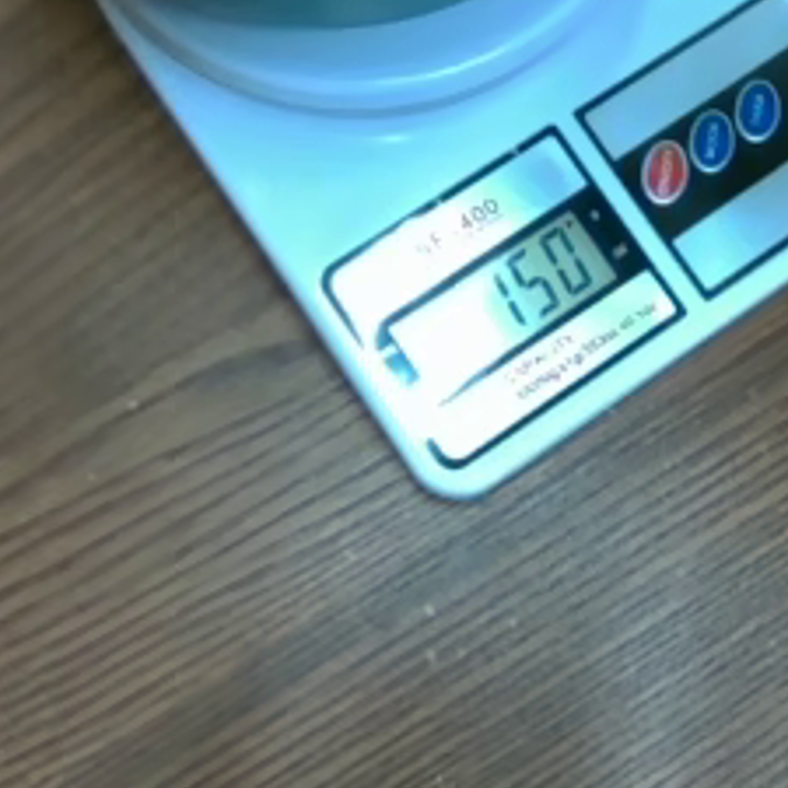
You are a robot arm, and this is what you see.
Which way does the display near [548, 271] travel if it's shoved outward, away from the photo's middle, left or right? right
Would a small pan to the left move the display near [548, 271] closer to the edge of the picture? yes
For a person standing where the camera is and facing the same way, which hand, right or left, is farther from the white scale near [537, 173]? left
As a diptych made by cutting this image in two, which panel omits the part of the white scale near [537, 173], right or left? left
